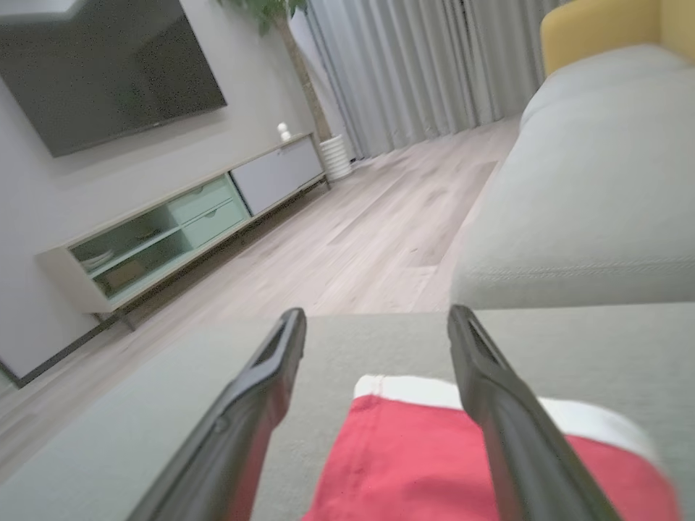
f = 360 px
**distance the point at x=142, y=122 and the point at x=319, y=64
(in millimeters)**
approx. 2198mm

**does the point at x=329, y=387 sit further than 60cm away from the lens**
nope

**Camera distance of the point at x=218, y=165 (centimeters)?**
approx. 269.8cm

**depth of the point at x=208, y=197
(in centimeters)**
approx. 222.9cm

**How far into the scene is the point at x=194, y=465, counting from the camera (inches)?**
approx. 2.3in

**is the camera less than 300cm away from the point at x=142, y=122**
yep

